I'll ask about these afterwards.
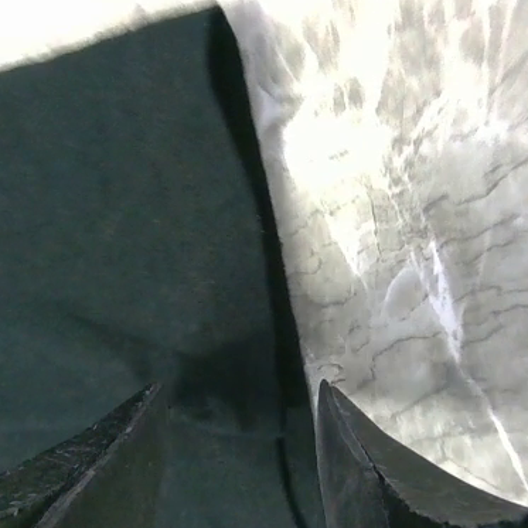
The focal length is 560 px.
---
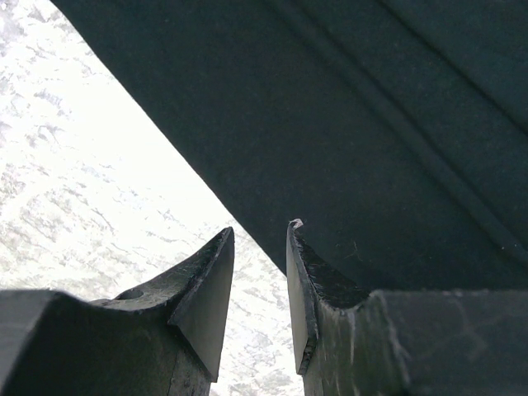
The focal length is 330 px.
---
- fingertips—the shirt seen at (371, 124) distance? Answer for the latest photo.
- Close to 0.120 m.
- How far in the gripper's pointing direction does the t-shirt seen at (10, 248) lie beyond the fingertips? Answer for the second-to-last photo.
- About 0.035 m.
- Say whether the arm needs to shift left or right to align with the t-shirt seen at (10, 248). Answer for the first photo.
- Left, judging by the image.
